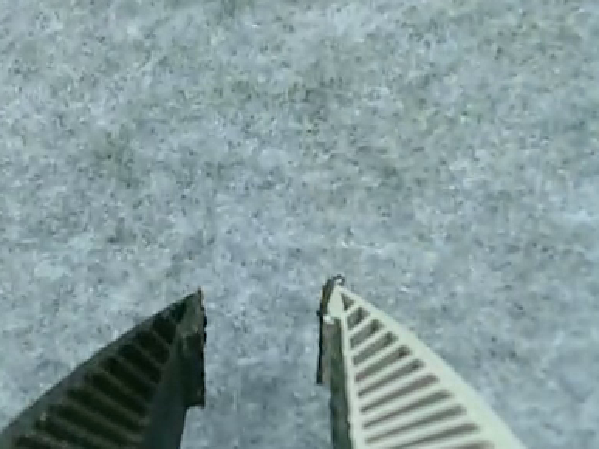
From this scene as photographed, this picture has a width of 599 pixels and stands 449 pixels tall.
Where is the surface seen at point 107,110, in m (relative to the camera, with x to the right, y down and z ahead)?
(-0.039, -0.023, 0.140)

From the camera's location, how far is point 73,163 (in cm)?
13.9

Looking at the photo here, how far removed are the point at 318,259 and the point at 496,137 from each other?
4.1 cm

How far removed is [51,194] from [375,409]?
0.270ft

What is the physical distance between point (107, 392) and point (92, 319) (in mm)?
40

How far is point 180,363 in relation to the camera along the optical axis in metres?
0.115

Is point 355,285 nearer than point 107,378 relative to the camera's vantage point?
No

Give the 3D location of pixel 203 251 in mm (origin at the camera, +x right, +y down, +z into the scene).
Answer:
(-19, 5, 137)

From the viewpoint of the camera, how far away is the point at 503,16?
0.138 metres

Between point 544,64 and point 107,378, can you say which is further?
point 544,64

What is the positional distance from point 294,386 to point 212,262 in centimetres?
2.9

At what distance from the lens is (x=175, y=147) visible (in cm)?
13.9

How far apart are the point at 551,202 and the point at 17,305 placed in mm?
106

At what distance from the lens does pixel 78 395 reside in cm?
9.8

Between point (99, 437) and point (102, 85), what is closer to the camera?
point (99, 437)

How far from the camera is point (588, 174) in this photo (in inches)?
5.34

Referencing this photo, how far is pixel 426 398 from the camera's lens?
9.3 cm

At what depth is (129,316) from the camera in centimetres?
13.7

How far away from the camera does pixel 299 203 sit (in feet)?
0.450

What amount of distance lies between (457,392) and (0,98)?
4.19 inches

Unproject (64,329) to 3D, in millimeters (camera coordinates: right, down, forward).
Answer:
(-47, 21, 137)
